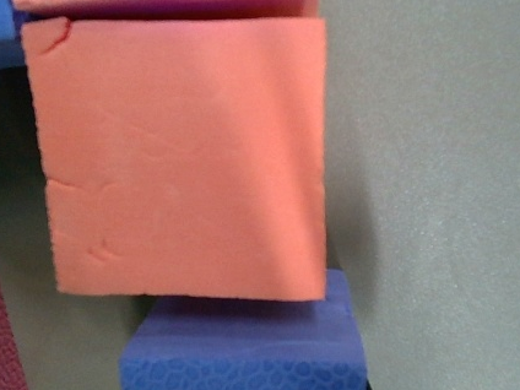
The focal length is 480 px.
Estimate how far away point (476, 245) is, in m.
0.160
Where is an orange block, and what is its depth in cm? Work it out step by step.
Pixel: (180, 129)
Edges: (42, 159), (323, 159)
Size in pixels = 323 - 42 = 281 px
True size: about 6.1 cm
Distance from the camera = focal length * true size / size in pixels = 480 * 6.1 / 281 = 10.4 cm
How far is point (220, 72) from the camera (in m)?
0.096
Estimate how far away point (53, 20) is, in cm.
9.5
